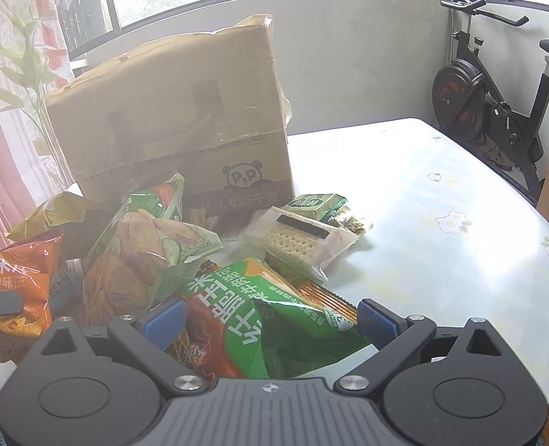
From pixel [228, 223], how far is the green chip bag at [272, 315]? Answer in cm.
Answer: 22.7 cm
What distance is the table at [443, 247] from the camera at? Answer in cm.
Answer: 24.7 cm
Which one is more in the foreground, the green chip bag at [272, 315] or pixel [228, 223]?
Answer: the green chip bag at [272, 315]
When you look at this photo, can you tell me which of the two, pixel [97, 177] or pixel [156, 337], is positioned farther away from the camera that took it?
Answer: pixel [97, 177]
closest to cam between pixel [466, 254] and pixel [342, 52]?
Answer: pixel [466, 254]
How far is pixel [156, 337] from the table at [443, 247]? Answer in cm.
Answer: 26.3 cm
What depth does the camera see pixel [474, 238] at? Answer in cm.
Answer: 24.6 cm
